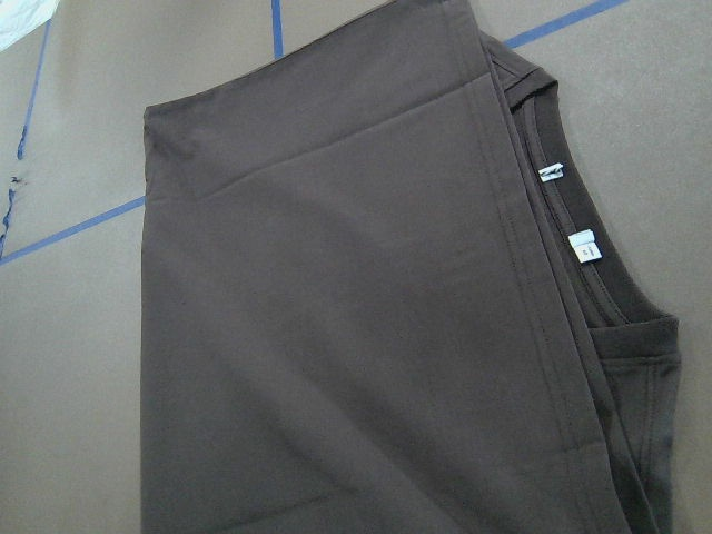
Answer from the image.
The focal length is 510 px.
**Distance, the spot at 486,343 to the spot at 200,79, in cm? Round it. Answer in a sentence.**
Measured in 3D, the distance from the spot at 486,343 to the spot at 200,79 is 40 centimeters.

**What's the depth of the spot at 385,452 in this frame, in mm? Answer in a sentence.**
Seen from the camera, the spot at 385,452 lies at a depth of 312 millimeters.

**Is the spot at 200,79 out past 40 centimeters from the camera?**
yes

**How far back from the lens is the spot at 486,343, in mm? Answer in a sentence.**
The estimated depth of the spot at 486,343 from the camera is 307 millimeters.

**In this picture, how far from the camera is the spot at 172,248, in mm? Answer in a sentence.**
The distance between the lens and the spot at 172,248 is 461 millimeters.

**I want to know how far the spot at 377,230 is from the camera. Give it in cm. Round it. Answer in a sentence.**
The estimated depth of the spot at 377,230 from the camera is 37 centimeters.

